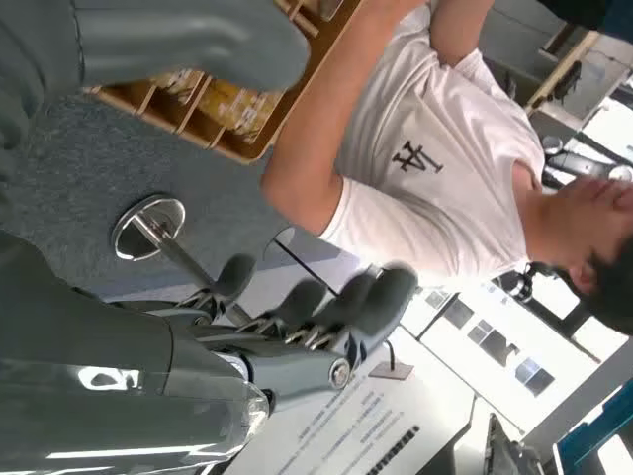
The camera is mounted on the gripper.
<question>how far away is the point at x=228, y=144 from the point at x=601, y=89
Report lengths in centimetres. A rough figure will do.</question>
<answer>254 cm</answer>
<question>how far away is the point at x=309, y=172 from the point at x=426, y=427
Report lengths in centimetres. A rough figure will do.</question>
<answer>490 cm</answer>
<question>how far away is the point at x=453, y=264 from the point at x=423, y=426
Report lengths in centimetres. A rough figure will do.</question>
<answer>474 cm</answer>
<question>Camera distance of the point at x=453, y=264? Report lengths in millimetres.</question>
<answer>569 mm</answer>
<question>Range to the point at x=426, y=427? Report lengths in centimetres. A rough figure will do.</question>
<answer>471 cm</answer>
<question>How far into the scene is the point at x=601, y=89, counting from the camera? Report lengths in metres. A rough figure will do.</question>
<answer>2.18 m</answer>
